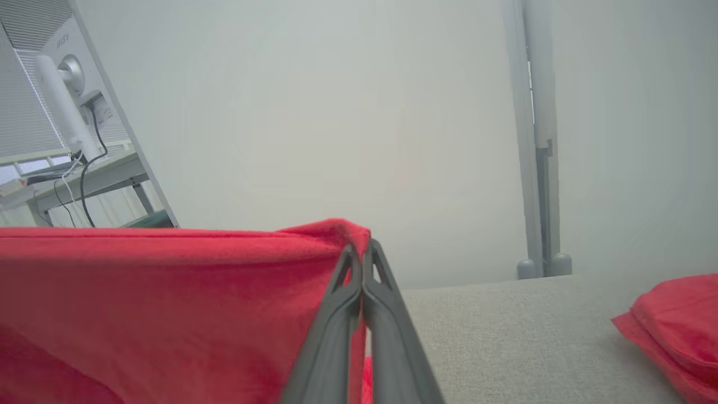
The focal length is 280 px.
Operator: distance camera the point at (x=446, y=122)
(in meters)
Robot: 0.564
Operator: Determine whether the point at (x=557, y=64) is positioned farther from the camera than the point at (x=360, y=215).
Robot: No
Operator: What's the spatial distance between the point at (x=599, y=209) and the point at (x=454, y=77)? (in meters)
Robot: 0.399
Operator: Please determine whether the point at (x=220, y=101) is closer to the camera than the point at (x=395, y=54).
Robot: No
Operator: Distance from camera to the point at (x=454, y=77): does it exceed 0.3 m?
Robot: Yes
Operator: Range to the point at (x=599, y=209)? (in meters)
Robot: 0.552
